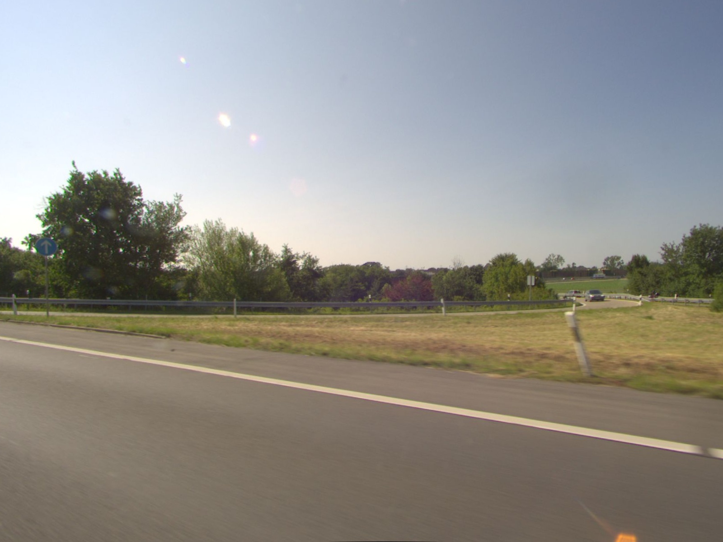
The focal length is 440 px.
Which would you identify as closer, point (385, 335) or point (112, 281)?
point (385, 335)

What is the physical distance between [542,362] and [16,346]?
12.1m

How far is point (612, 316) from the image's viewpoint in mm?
26698

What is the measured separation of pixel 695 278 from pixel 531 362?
7108 centimetres

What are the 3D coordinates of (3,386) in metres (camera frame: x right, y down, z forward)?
(-5.16, 1.62, 6.64)

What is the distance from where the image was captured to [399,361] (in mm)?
8655

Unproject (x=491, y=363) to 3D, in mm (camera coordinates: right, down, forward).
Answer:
(2558, 1747, 8572)

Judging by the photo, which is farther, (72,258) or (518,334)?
(72,258)

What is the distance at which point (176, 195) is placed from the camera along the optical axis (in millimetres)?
32660

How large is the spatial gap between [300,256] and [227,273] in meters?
11.4

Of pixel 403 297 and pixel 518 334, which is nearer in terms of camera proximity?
pixel 518 334

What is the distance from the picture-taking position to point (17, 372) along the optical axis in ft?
25.2

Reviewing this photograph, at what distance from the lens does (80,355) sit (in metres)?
9.47

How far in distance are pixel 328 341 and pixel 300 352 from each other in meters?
3.71

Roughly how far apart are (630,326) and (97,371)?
77.8ft

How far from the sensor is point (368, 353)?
9138mm

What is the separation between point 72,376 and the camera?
287 inches

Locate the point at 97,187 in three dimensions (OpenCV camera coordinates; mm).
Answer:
(-19181, -5821, 33438)

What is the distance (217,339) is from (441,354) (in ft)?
18.9

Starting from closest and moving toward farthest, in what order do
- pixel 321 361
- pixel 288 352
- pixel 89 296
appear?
pixel 321 361, pixel 288 352, pixel 89 296

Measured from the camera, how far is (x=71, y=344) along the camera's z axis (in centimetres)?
1122

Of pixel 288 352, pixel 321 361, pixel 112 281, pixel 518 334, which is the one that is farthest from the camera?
pixel 112 281

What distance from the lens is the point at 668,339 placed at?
17.7 meters
